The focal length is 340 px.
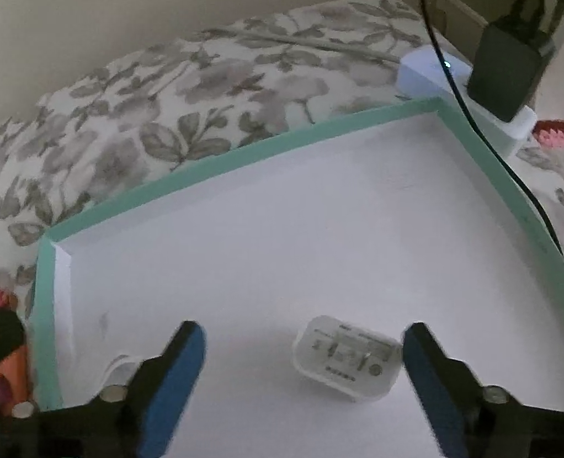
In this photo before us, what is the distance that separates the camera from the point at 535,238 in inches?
6.20

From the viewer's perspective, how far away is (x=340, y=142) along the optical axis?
0.22 m

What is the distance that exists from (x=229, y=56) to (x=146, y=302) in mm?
253

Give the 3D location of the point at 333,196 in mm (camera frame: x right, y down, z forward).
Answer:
(32, -20, 209)

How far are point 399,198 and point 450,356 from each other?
100 millimetres

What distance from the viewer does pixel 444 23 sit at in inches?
15.97

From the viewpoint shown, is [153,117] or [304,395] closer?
[304,395]

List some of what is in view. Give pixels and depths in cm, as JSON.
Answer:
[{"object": "white charger", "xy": [346, 365], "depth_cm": 11.9}, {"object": "white power strip", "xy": [426, 73], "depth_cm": 22.6}]

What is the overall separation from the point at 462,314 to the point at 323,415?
0.09 metres

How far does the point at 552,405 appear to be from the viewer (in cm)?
12.4

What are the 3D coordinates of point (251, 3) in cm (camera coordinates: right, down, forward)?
(-4.4, -29.8, 37.6)

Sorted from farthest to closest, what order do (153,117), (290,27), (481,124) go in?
1. (290,27)
2. (153,117)
3. (481,124)

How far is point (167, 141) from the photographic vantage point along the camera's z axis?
25.4 cm

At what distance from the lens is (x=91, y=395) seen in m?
0.16

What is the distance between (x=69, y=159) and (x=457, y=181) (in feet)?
1.07

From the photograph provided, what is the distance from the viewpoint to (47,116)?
323mm

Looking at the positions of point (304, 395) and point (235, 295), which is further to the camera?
point (235, 295)

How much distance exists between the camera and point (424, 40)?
0.979 ft
